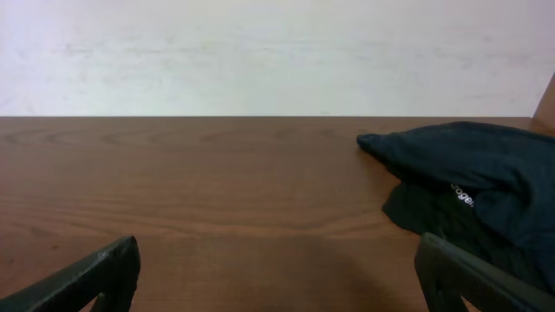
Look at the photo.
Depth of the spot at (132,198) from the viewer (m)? 0.382 m
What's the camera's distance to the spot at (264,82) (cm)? 58.1 cm
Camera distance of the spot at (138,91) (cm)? 59.9 cm
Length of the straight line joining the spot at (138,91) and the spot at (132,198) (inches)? 12.1 in
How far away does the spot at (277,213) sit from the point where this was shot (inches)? 13.9 in
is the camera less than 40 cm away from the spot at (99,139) no
